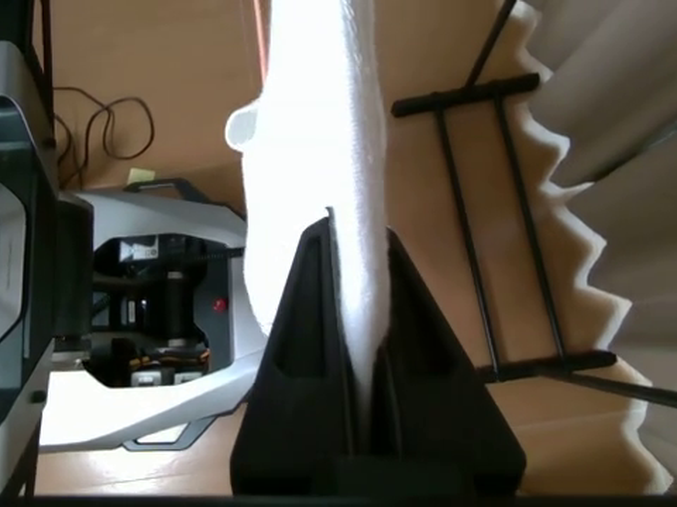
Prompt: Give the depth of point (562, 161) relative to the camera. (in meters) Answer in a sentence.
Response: From the lens, point (562, 161) is about 1.23 metres away.

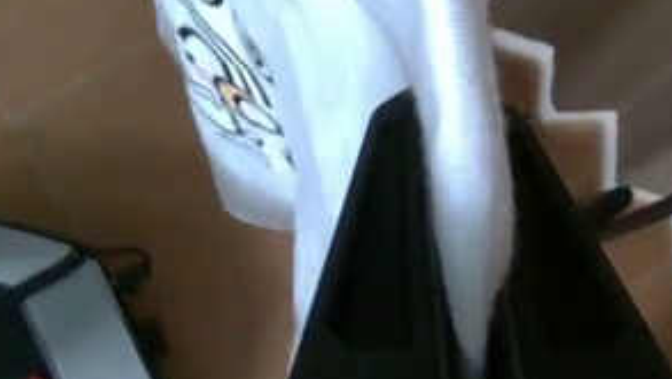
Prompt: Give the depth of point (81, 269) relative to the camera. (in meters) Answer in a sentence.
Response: From the lens, point (81, 269) is about 0.88 metres away.

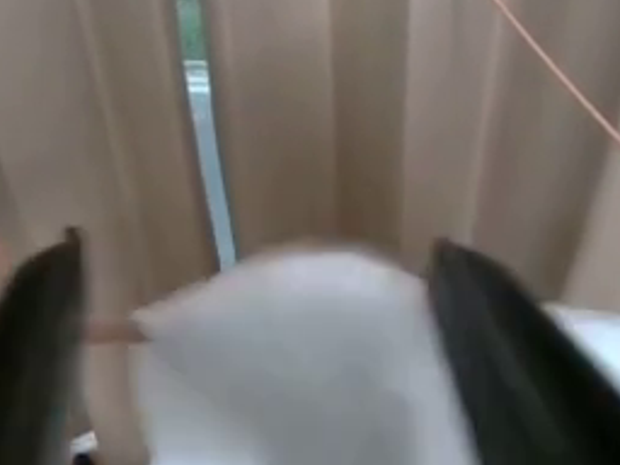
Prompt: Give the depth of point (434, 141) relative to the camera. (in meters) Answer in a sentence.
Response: From the lens, point (434, 141) is about 0.85 metres away.

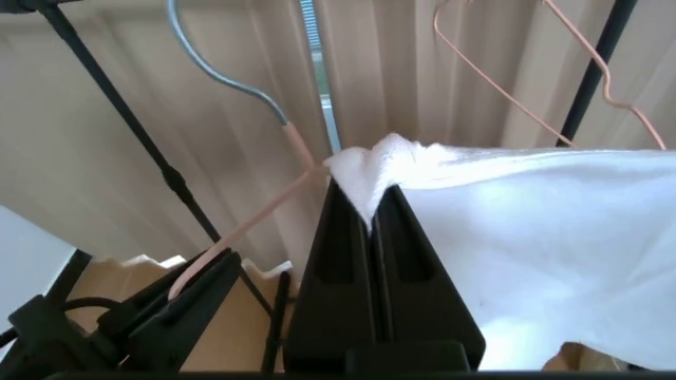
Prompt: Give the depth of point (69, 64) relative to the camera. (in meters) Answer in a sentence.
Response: From the lens, point (69, 64) is about 0.65 metres away.

